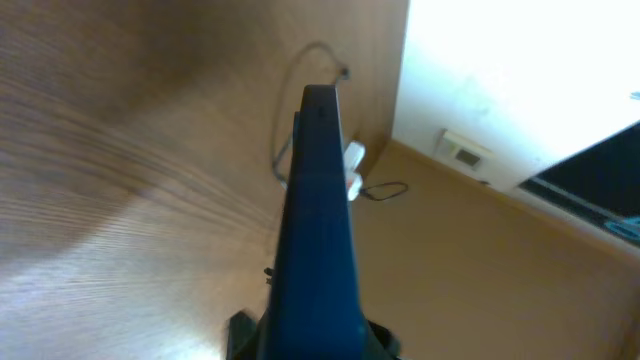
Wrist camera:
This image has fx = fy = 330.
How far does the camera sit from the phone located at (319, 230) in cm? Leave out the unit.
7.8
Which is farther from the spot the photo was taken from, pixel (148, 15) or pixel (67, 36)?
pixel (148, 15)
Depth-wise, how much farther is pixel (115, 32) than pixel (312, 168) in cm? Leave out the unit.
6.4
